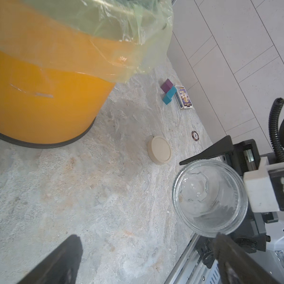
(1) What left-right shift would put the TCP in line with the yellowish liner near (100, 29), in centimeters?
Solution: 3.9 cm left.
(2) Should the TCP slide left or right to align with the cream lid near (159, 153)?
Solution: Right.
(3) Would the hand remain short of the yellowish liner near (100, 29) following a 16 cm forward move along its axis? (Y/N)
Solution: N.
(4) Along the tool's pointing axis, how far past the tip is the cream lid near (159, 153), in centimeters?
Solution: About 33.5 cm.
